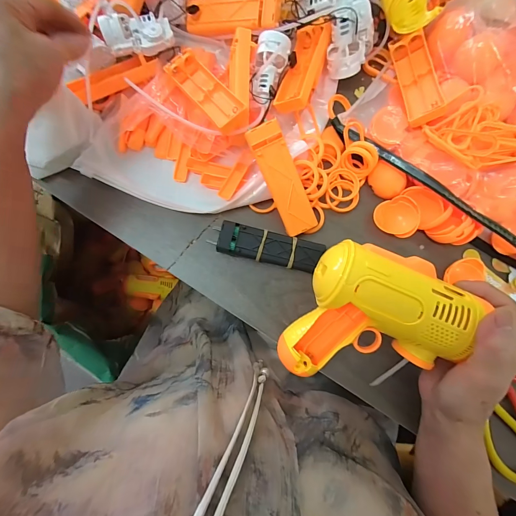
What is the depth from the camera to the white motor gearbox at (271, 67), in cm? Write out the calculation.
Edges: (276, 30), (265, 104)
Physical span across the line of sight: about 7.8 cm
Span in pixels = sqrt((276 - 265)^2 + (104 - 30)^2) = 75 px
Focal length: about 280 px
Distance = focal length * physical span / span in pixels = 280 * 7.8 / 75 = 29.1 cm
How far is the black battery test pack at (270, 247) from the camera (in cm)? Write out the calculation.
Edges: (218, 235), (319, 260)
Physical span across the line of sight: about 10.8 cm
Span in pixels = sqrt((319 - 218)^2 + (260 - 235)^2) = 104 px
Distance = focal length * physical span / span in pixels = 280 * 10.8 / 104 = 29.1 cm
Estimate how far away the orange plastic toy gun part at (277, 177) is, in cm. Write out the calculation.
Edges: (260, 125), (303, 233)
Physical span across the line of sight: about 11.5 cm
Span in pixels = sqrt((303 - 260)^2 + (233 - 125)^2) = 116 px
Distance = focal length * physical span / span in pixels = 280 * 11.5 / 116 = 27.8 cm
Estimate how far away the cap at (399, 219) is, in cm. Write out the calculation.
Edges: (372, 216), (420, 216)
Physical span across the line of sight: about 5.1 cm
Span in pixels = 420 - 372 = 48 px
Distance = focal length * physical span / span in pixels = 280 * 5.1 / 48 = 29.8 cm
